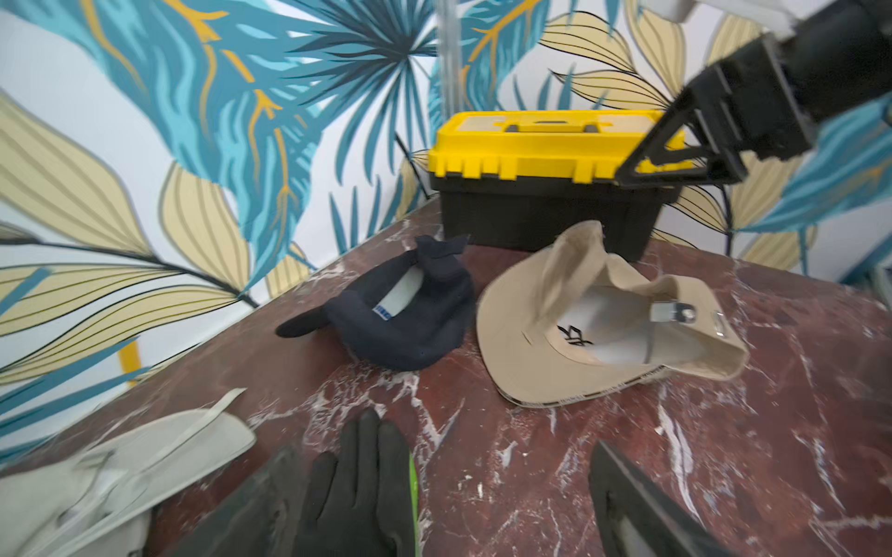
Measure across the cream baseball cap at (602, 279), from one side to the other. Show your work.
Physical size: about 16.7 cm
Edge pixels: (594, 221), (619, 388)
Apparent size = sqrt((619 - 594)^2 + (388 - 221)^2) = 169 px
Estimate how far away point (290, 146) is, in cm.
48.2
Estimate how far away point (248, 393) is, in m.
0.36
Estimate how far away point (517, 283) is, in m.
0.40
